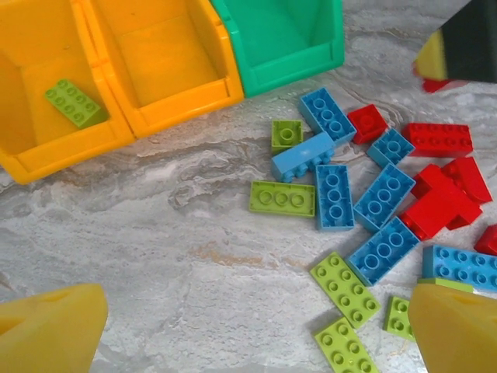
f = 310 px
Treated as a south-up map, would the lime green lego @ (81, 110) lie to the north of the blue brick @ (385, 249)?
no
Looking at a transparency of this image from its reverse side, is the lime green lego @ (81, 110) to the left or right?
right
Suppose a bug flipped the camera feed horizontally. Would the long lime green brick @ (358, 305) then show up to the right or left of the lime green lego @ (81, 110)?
left
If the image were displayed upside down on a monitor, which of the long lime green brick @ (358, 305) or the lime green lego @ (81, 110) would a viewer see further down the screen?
the lime green lego
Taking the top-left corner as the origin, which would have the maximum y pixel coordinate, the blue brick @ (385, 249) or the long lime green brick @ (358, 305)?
the long lime green brick
